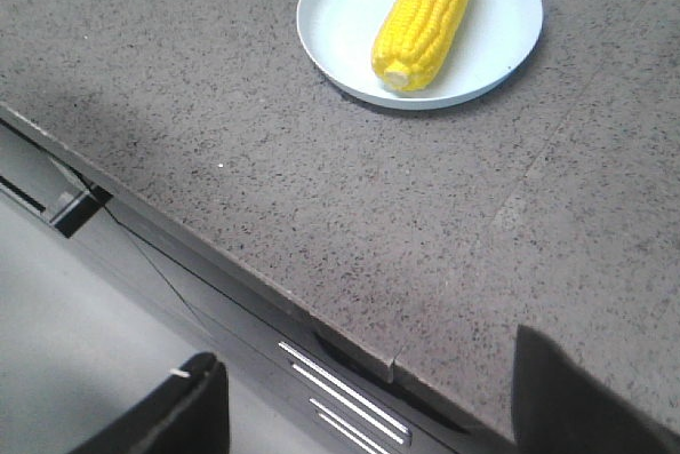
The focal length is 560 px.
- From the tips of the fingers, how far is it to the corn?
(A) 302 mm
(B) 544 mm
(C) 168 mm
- A
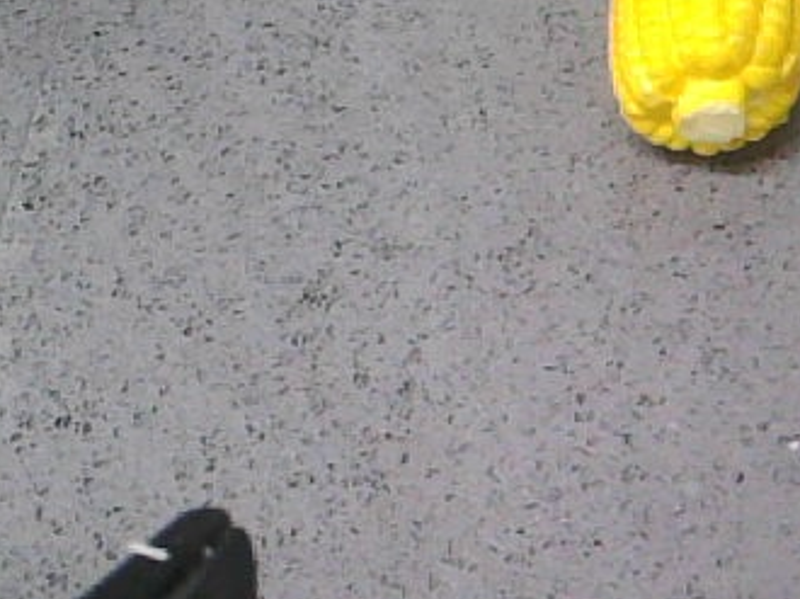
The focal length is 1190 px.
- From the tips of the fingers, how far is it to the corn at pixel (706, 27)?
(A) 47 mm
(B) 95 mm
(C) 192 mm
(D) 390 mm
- C
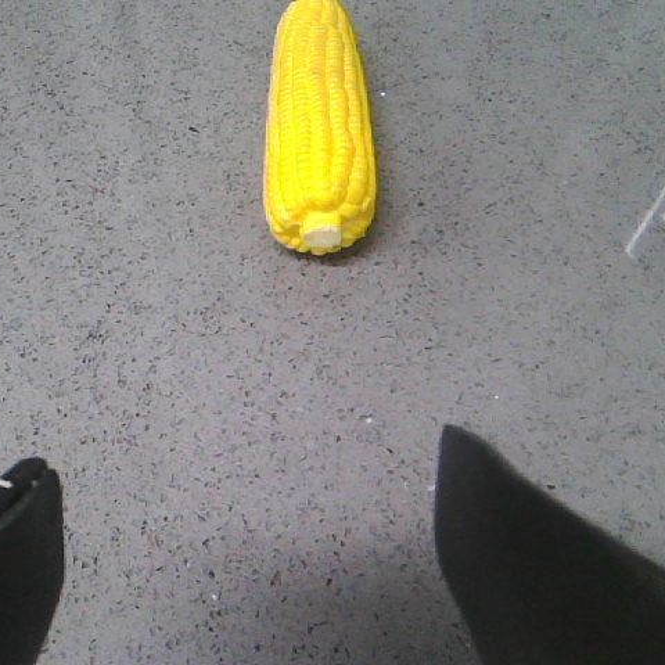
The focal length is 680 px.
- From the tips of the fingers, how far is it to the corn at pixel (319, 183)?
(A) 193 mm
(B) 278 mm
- A
